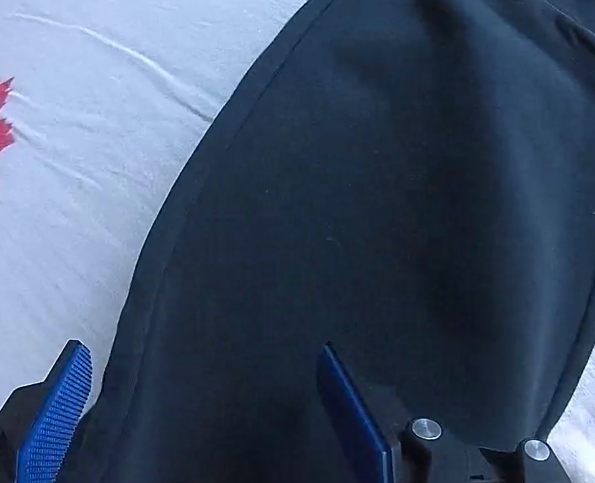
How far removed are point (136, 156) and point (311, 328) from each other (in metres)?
0.098

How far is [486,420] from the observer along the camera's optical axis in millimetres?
113

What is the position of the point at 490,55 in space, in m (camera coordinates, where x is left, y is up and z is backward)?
(-0.076, 0.068, -0.131)

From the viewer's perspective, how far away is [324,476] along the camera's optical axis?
0.379 feet

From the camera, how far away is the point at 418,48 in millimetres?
137

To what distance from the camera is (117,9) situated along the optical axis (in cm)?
16.8

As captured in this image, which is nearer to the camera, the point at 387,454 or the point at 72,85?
the point at 387,454

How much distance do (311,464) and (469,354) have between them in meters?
0.060

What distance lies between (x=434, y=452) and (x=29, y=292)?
166mm

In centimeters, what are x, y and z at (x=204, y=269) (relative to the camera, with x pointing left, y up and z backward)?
(2.9, -0.9, -12.6)

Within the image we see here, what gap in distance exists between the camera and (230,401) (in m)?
0.122

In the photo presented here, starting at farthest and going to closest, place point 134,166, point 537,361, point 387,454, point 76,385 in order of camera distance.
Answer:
1. point 134,166
2. point 537,361
3. point 76,385
4. point 387,454

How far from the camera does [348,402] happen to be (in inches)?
3.45

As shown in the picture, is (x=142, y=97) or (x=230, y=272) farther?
(x=142, y=97)

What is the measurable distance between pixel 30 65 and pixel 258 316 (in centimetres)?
17.8

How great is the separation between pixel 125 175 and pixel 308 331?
0.315 ft

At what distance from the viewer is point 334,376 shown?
0.319ft

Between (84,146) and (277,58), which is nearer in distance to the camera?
(277,58)

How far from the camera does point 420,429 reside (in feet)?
0.245

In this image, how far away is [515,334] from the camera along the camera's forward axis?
116mm

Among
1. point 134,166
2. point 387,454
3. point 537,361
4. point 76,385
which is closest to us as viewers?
point 387,454

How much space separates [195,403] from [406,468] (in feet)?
0.254

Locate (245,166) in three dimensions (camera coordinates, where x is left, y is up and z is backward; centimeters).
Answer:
(1.6, 2.4, -12.9)
